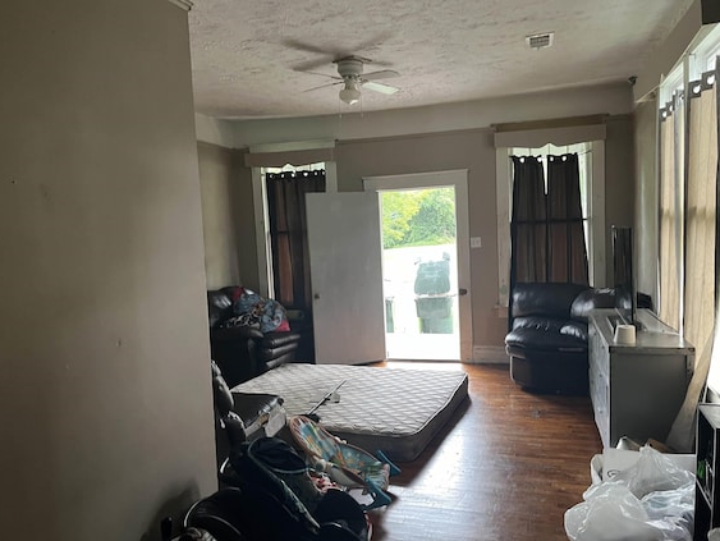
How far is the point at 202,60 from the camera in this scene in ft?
12.3

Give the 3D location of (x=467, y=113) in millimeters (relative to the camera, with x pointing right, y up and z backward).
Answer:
(1047, 1531, -5481)

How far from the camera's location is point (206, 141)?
5672mm

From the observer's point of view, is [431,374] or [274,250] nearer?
[431,374]

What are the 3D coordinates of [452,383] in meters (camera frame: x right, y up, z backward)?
(0.72, -0.87, -4.35)

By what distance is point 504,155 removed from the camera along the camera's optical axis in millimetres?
5397

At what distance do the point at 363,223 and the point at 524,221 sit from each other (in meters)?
1.59

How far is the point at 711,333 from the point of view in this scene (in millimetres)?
2601

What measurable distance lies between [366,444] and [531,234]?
2.88 meters

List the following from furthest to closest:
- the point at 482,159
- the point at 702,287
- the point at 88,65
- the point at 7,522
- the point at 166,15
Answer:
the point at 482,159
the point at 702,287
the point at 166,15
the point at 88,65
the point at 7,522

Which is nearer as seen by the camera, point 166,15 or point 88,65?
point 88,65

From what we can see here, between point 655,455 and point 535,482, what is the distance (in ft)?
2.47

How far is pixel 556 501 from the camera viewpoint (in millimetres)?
2805

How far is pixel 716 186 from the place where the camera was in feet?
8.25

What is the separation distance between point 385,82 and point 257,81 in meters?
1.01

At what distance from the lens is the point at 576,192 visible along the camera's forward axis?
5.22 meters

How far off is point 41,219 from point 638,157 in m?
4.60

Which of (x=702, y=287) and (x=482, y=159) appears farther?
(x=482, y=159)

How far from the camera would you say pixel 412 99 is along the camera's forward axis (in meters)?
5.19

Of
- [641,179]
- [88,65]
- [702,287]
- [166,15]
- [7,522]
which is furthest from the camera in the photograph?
[641,179]

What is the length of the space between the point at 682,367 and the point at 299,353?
3.72 m

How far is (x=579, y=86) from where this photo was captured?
5.01 meters

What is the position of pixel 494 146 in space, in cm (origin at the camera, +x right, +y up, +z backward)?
(129, 119, -541)
